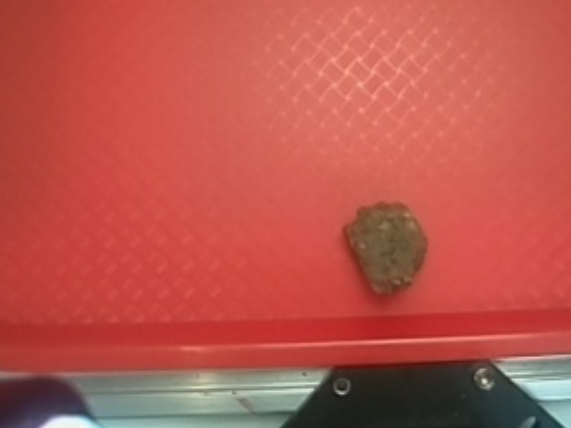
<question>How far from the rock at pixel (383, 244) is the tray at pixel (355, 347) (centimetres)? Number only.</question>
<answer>4.6</answer>
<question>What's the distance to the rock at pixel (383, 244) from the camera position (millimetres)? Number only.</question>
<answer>265</answer>
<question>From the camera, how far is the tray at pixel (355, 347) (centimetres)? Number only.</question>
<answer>27.5</answer>
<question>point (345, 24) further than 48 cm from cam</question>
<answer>No.</answer>
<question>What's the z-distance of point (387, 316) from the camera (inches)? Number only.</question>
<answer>11.3</answer>
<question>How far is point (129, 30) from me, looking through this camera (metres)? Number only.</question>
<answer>0.302</answer>
